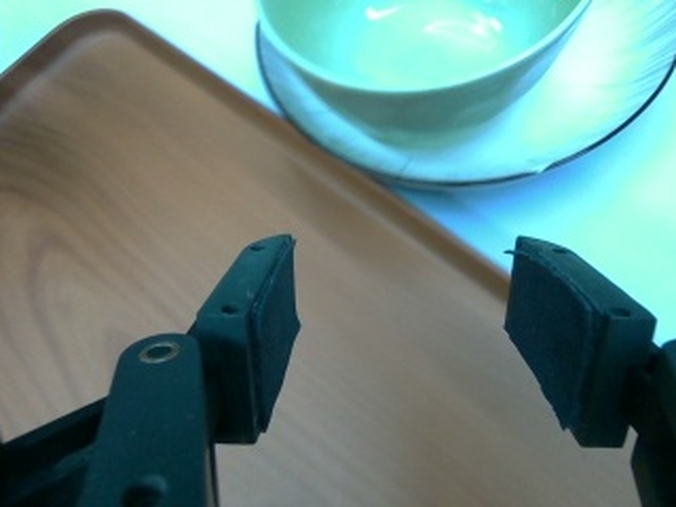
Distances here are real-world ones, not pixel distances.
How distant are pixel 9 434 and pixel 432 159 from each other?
0.695 ft

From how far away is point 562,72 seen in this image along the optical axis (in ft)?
0.658

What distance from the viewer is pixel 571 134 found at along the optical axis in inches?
7.23

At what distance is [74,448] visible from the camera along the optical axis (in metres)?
0.068

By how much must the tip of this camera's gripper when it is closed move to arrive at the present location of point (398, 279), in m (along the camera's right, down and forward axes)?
(0.010, 0.004, 0.076)

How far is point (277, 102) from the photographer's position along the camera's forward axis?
0.656 ft

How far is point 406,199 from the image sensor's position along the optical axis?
0.658 ft

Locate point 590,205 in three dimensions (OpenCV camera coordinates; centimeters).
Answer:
(10.4, -2.0, 18.4)

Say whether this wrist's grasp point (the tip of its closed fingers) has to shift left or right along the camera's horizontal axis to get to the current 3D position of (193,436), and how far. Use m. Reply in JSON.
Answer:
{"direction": "left", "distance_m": 0.032}

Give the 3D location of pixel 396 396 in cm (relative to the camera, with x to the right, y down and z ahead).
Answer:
(2.2, 5.4, 17.2)

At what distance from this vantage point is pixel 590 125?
0.180 metres

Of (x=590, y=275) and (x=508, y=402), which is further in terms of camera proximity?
(x=508, y=402)

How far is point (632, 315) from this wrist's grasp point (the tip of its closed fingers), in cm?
5.3

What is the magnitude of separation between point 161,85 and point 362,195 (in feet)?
0.439

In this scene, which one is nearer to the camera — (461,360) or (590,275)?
(590,275)

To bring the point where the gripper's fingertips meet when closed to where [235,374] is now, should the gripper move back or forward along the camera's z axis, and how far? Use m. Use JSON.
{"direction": "back", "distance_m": 0.037}

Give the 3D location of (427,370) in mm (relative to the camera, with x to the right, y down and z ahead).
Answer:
(34, 44, 172)

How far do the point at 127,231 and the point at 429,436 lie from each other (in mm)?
164

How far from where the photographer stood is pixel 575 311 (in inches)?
3.05

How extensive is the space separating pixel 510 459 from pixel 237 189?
0.527ft

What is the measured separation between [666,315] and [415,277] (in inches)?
3.73

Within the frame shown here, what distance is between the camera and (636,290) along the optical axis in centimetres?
16.9

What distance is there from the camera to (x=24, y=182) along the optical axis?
9.71 inches

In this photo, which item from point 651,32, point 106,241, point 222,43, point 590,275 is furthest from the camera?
point 222,43

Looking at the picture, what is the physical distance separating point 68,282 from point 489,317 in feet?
0.620

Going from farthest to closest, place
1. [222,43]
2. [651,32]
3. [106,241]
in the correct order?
[222,43] → [106,241] → [651,32]
